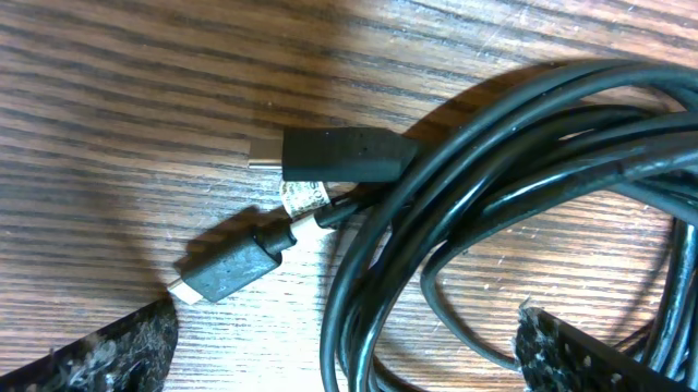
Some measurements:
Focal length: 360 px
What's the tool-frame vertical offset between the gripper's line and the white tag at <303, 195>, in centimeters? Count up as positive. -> 3.6
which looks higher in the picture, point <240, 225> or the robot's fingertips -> point <240, 225>
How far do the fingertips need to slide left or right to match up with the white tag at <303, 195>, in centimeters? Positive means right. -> -1.0
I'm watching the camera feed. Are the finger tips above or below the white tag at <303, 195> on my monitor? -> below
